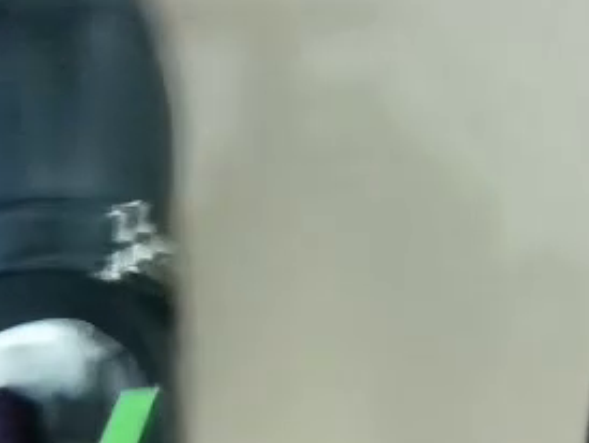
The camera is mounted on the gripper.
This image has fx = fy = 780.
For this image, determine the depth of pixel x=198, y=351.
A. 497 millimeters
B. 338 millimeters
C. 230 millimeters
=> B.
Estimate depth: the tan worktop at x=583, y=33.
A. 593 millimeters
B. 321 millimeters
=> B.
What's the distance from my viewpoint to pixel x=61, y=220?
A. 241 millimeters
B. 350 millimeters
=> A.
Please tell me the depth of pixel x=74, y=87 as seen from the camera.
A. 256 millimeters
B. 144 millimeters
=> A.
Determine the distance from the tan worktop at x=583, y=33 to pixel x=74, y=87.
A. 400 millimeters
B. 216 millimeters
=> B.
what depth is pixel x=179, y=69 at
A. 1465 millimeters
B. 311 millimeters
C. 675 millimeters
D. 143 millimeters
=> B.
What distance is pixel x=33, y=26 from the camera at?
A. 745 millimeters
B. 255 millimeters
C. 436 millimeters
D. 1273 millimeters
=> B.
pixel x=538, y=302 further than 500 millimeters from cam
A. No
B. Yes
=> A.
